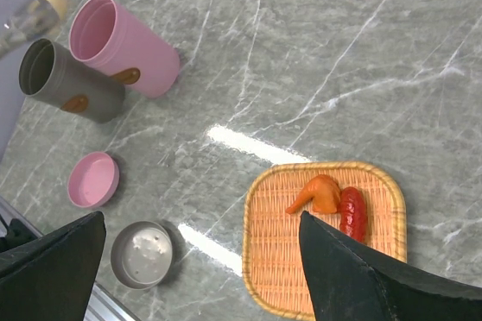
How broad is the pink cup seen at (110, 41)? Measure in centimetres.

9.8 centimetres

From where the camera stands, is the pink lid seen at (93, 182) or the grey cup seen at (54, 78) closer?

The grey cup

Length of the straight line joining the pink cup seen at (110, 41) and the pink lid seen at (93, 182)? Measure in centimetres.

28.7 centimetres

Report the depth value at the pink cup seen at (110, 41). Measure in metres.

0.486 metres

